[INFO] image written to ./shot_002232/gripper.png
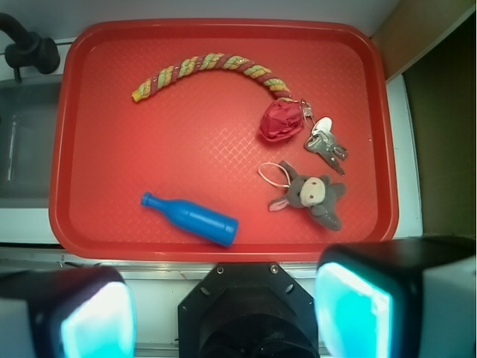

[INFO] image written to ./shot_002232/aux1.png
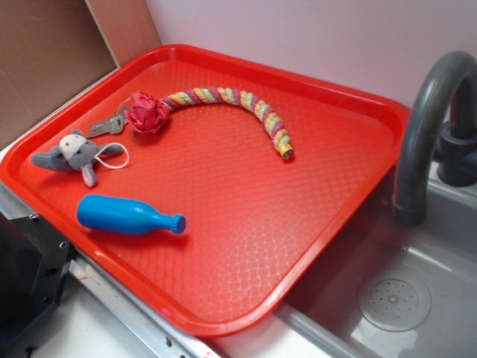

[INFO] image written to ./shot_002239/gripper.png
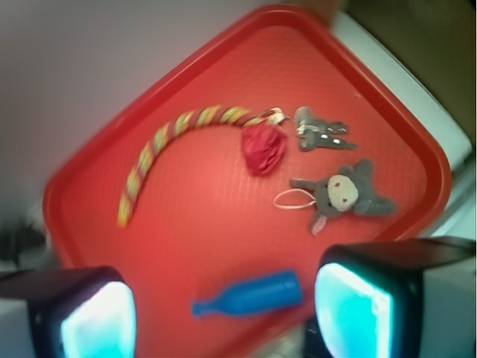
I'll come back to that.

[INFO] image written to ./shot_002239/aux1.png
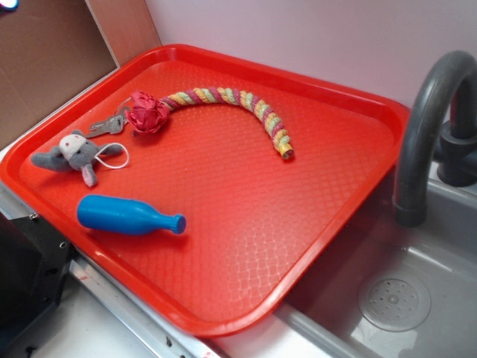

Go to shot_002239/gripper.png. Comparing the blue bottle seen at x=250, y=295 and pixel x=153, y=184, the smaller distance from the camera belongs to the blue bottle seen at x=250, y=295.
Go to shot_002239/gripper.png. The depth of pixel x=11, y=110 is 220 millimeters.
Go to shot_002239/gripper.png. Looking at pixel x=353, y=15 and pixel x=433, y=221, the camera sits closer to pixel x=433, y=221.
